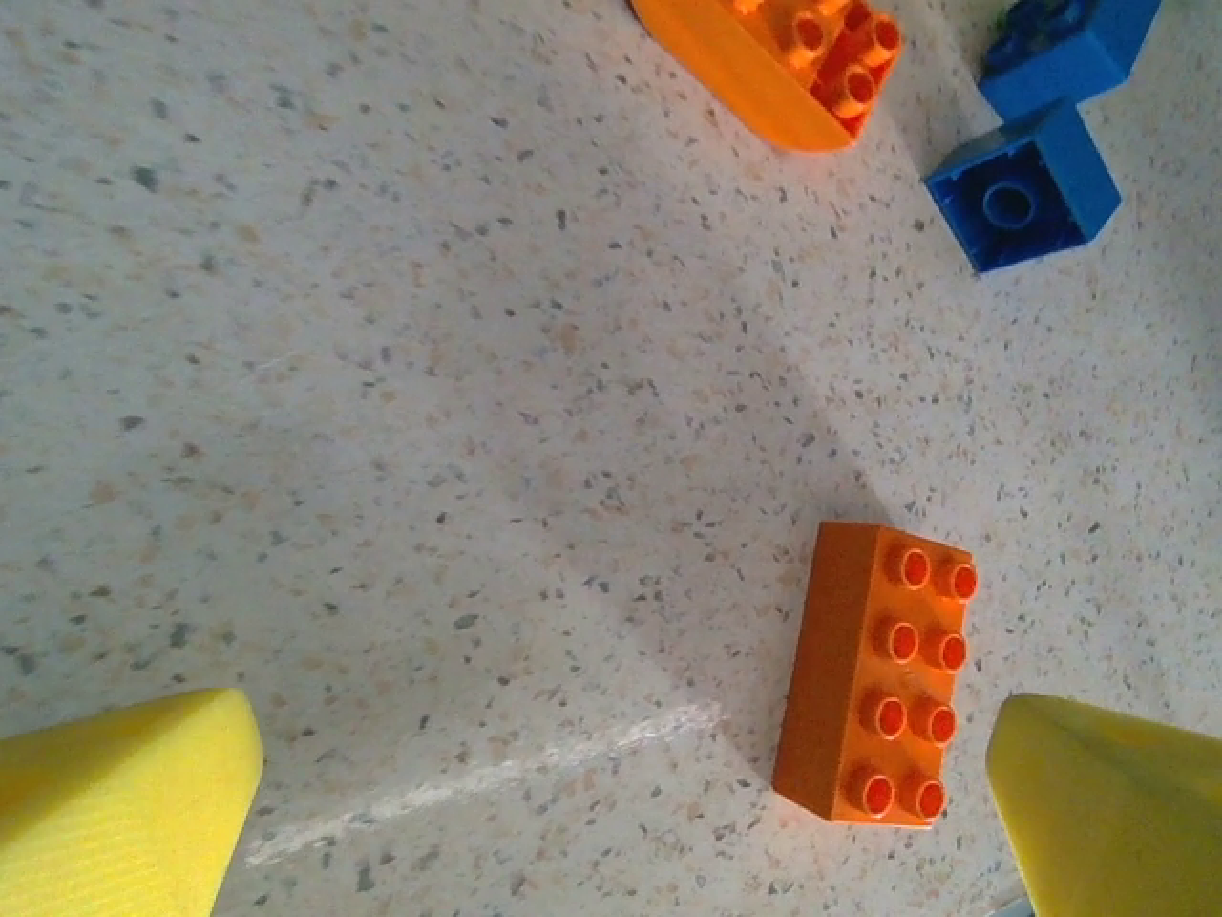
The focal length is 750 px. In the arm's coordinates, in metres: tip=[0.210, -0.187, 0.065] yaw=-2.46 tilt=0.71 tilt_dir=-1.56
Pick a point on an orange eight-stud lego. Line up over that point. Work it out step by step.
Orange eight-stud lego: at (884, 673)
Spot straight below the gripper: (485, 653)
Offset right in the picture ≈ 0.085 m
Offset up in the picture ≈ -0.008 m
Picture right, in the arm's axes = (cos(yaw), sin(yaw)) = (cos(-2.46), sin(-2.46)) = (-0.777, -0.630)
Picture up, in the arm's axes = (-sin(yaw), cos(yaw)) = (0.630, -0.777)
Move = offset right × picture right + offset up × picture up = 0.085 × (-0.777, -0.630) + (-0.008) × (0.630, -0.777) = (-0.071, -0.047) m
Goal = tip + move = (0.210, -0.187) + (-0.071, -0.047) = (0.139, -0.234) m
Distance to move = √((-0.071)² + (-0.047)²) = 0.085 m
Already lined up (within 0.02 m)? 0.085 ≥ 0.02, so no
